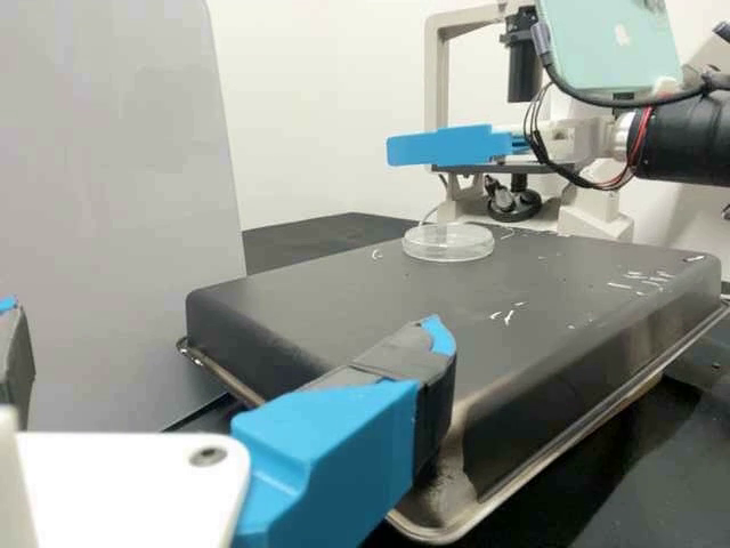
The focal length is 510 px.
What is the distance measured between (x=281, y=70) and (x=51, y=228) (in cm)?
97.1

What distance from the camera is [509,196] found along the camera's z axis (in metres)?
0.696

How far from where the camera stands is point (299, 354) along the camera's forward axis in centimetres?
27.8

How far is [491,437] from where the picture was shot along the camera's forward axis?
0.742 feet

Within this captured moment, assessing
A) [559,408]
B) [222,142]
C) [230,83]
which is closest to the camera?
[559,408]

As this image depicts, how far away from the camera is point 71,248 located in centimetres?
32.5

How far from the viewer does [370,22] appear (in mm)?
1137

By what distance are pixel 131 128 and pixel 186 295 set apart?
125 mm

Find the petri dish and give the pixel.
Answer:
[447, 240]

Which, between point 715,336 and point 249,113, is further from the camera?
point 249,113

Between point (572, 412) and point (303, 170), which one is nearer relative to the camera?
point (572, 412)

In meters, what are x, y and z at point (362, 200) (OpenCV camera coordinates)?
(-0.001, -0.193, 1.300)

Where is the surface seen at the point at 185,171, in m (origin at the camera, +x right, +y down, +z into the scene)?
(-0.129, -0.076, 0.373)

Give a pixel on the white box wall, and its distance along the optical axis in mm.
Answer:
(115,206), 341 mm

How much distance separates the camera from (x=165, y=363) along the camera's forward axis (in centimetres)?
39.0

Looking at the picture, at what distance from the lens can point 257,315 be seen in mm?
329

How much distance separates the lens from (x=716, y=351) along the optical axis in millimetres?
481

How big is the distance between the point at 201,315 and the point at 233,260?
2.59 inches

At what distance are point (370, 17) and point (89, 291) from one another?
1.004m
